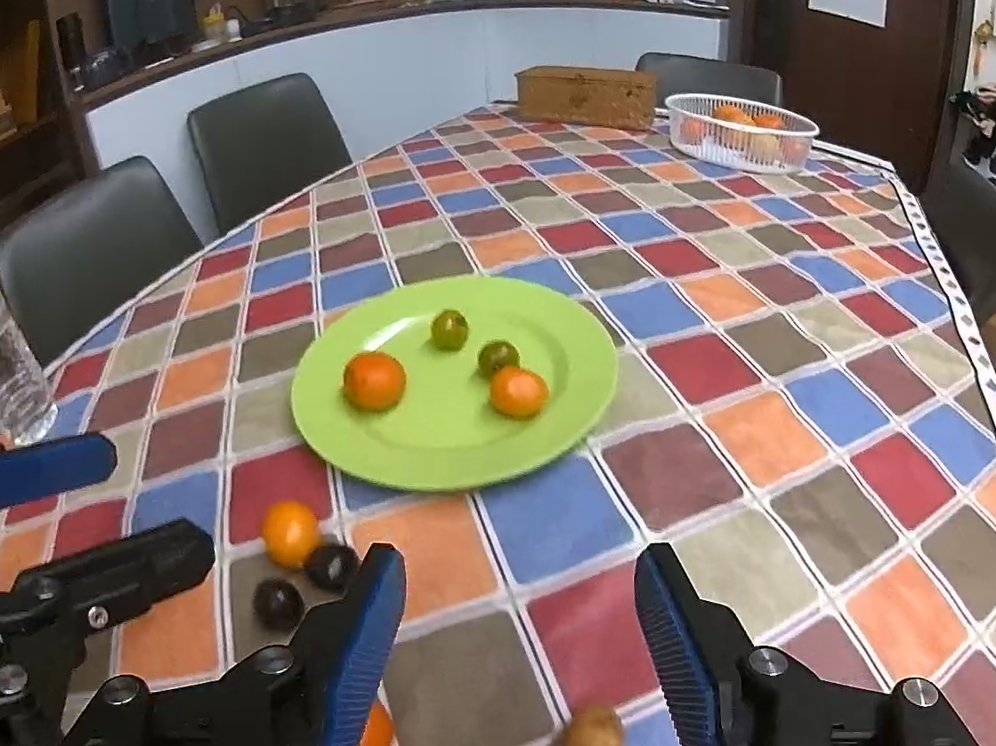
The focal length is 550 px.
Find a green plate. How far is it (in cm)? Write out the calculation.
Location: (440, 442)
Endpoints: (293, 412), (616, 356)
Size in pixels = sqrt((616 - 293)^2 + (412 - 356)^2) = 328 px
Real size ≈ 21.5 cm
Distance = focal length * real size / size in pixels = 550 * 21.5 / 328 = 36.1 cm
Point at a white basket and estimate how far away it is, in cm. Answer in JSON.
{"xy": [707, 137], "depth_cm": 71.6}
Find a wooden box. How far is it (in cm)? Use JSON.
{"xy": [608, 97], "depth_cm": 86.4}
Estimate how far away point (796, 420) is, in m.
0.34
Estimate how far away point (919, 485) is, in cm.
29.0
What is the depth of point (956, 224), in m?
0.54
